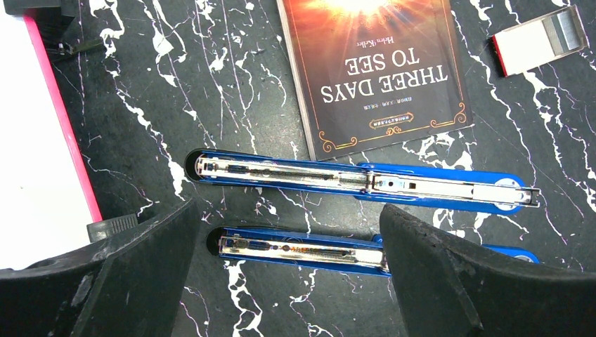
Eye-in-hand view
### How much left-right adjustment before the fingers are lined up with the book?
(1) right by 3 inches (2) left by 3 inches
1

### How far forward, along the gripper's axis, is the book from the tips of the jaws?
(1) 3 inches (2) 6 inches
2

